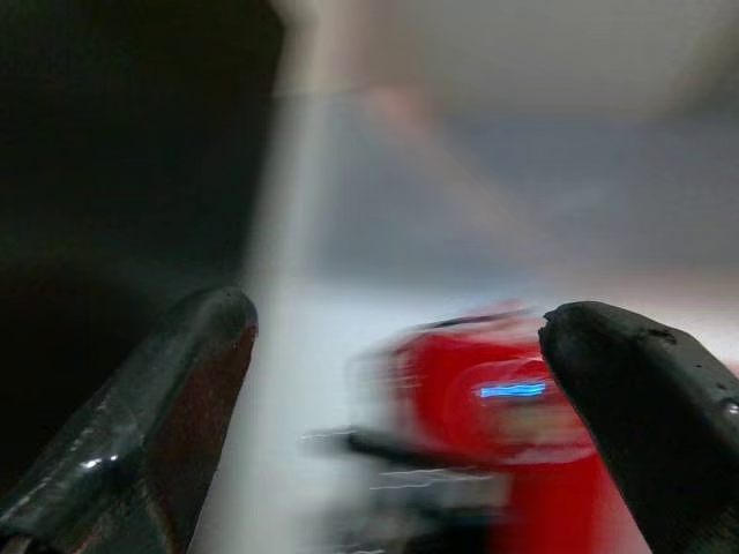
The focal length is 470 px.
**Question:** From where this photo was taken, how far away is the point at column 206, row 447? Roughly is fine.
**Answer:** Approximately 74 mm.

**Question:** Tell me if the point at column 656, row 360 is nearer to the camera than 30 mm. Write 1 for yes and 0 for no.
**Answer:** 0

**Question:** How far away does the point at column 714, row 486 sit from the point where this was shot? Roughly is fine.
**Answer:** Approximately 59 mm.

